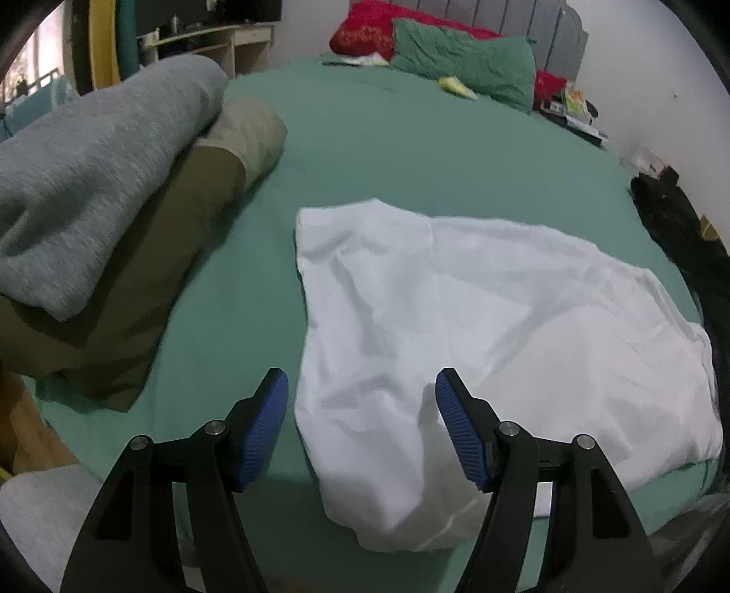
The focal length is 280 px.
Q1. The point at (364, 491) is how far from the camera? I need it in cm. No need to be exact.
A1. ~11 cm

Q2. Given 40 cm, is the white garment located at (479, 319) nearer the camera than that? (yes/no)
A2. yes

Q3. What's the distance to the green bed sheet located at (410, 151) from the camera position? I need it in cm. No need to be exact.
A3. ~33 cm

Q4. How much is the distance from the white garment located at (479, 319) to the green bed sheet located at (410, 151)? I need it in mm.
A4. ~264 mm

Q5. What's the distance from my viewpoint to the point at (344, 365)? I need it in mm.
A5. ~150 mm

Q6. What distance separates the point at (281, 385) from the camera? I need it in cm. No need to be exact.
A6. ~11 cm

